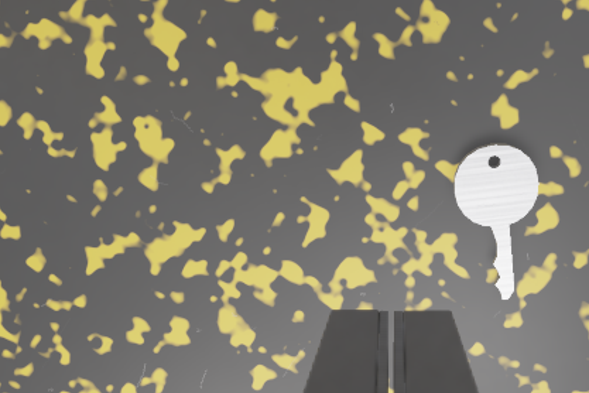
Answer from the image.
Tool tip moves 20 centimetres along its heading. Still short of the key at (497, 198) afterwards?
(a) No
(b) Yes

a

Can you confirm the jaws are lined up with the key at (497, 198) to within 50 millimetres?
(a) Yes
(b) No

a

